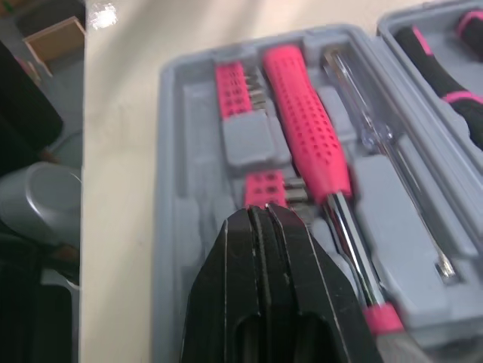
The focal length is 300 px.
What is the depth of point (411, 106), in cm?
13.5
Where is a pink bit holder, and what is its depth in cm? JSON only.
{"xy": [265, 186], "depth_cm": 12.4}
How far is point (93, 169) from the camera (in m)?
0.165
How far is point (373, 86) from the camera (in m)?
0.151
